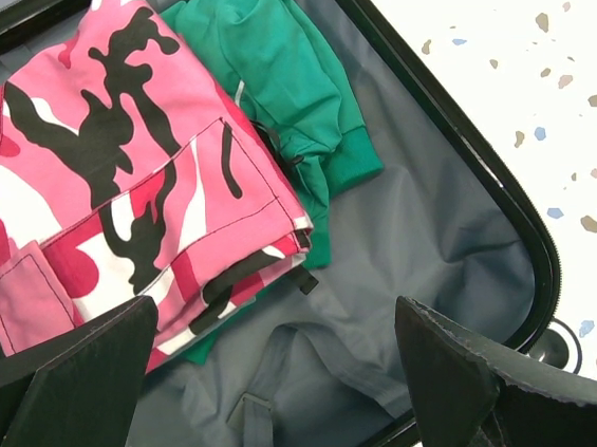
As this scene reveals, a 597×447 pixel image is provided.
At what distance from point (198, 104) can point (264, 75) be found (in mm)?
63

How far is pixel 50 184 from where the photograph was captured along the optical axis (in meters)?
0.300

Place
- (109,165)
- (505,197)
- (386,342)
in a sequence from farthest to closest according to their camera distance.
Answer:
(386,342)
(109,165)
(505,197)

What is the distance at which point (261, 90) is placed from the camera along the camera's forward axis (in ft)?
1.068

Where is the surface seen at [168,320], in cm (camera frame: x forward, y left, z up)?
(26.0, 8.3, -6.2)

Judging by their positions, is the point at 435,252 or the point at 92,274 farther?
the point at 435,252

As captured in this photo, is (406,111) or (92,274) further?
(406,111)

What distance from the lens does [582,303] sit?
1.201 feet

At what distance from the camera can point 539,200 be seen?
0.391m

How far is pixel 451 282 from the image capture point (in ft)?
1.097

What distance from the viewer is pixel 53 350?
9.2 centimetres

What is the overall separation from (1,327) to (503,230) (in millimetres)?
352

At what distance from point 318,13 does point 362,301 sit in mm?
242

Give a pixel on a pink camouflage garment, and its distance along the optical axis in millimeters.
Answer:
(110, 191), 296 millimeters

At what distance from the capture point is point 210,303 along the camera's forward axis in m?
0.268

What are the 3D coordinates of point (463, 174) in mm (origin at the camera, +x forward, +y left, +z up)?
(298, -119, 35)

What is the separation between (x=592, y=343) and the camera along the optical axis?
0.358 metres

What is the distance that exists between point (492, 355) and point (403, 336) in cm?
4.9
